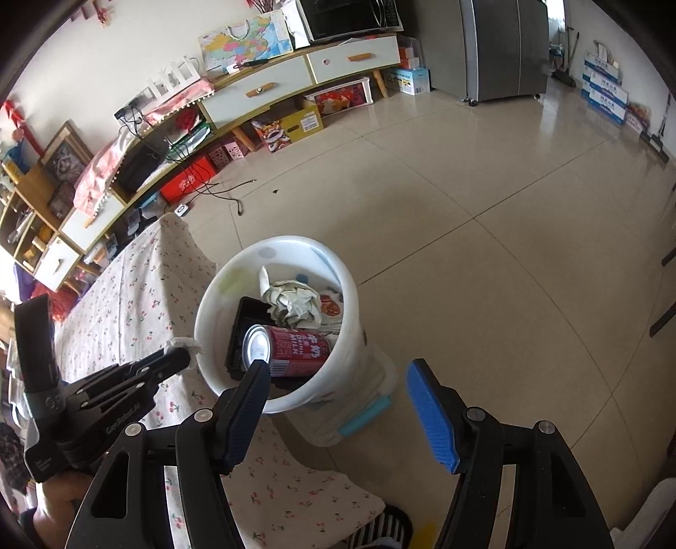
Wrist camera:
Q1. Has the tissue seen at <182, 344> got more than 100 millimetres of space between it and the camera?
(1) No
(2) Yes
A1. (2)

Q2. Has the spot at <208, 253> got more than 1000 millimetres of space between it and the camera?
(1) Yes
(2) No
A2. (2)

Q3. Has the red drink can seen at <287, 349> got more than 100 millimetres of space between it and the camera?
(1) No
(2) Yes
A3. (2)

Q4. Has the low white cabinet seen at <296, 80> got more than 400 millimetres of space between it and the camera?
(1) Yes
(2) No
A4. (1)

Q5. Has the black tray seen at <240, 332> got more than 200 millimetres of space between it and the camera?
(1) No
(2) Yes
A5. (2)

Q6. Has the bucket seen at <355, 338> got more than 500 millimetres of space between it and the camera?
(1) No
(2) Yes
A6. (1)

